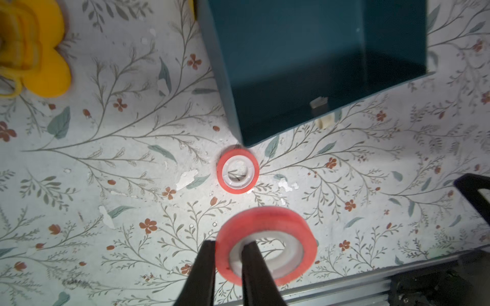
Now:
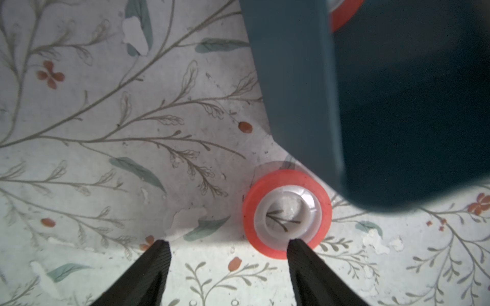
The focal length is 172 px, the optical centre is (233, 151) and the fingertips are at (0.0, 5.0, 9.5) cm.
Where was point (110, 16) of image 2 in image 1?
[151, 78]
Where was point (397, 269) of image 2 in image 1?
[297, 199]
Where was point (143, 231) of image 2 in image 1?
[164, 184]
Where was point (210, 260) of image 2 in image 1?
[200, 199]
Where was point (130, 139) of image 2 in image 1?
[158, 135]
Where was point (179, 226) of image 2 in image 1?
[184, 180]
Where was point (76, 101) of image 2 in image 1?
[132, 117]
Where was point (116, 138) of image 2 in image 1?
[152, 135]
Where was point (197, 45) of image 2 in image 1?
[192, 91]
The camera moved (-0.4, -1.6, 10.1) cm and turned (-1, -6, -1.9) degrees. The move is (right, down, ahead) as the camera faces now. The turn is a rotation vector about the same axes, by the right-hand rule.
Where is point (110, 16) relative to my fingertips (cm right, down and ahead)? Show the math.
Match in image 1: (151, 78)
Lens distortion: small
Without the rotation = (151, 78) rotated by (1, 6, 1.9) degrees = (174, 75)
Parallax in x = 174 - 110 = 64 px
Pixels from centre = 174 - 233 = -59 px
Depth = (focal length · move right - pixels from centre · move ahead) / parallax = (172 · (-0.4) - (-59) · 10.1) / 64 = (-68.8 - (-595.9)) / 64 = 527.1 / 64 = 8.2 cm
Right of the camera ≈ -5.9 cm
Down from the camera ≈ -6.1 cm
Offset = (right, down, depth) - fingertips = (-5.9, -6.1, 8.2) - (0.0, 5.0, 9.5) = (-5.9, -11.1, -1.3) cm
If I closed now, would that point be between the fingertips? no
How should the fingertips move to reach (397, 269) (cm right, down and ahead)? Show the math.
Match in image 1: (297, 199)
Lens distortion: small
Without the rotation = (297, 199) rotated by (1, 6, 1.9) degrees = (316, 200)
Parallax in x = 316 - 397 = -81 px
Pixels from centre = 316 - 233 = 83 px
Depth = (focal length · move right - pixels from centre · move ahead) / parallax = (172 · (-0.4) - 83 · 10.1) / (-81) = (-68.8 - 838.3) / (-81) = -907.1 / (-81) = 11.2 cm
Right of the camera ≈ 10.8 cm
Down from the camera ≈ 7.2 cm
Offset = (right, down, depth) - fingertips = (10.8, 7.2, 11.2) - (0.0, 5.0, 9.5) = (10.8, 2.2, 1.7) cm
If I closed now, would that point be between the fingertips? no
